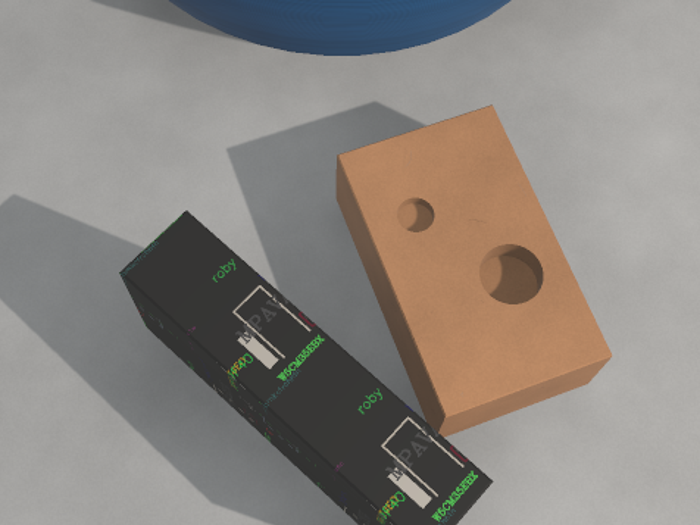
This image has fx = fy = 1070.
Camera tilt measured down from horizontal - 69°
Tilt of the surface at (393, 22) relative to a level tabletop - 76°
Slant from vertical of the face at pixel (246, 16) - 14°
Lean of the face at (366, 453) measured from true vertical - 90°
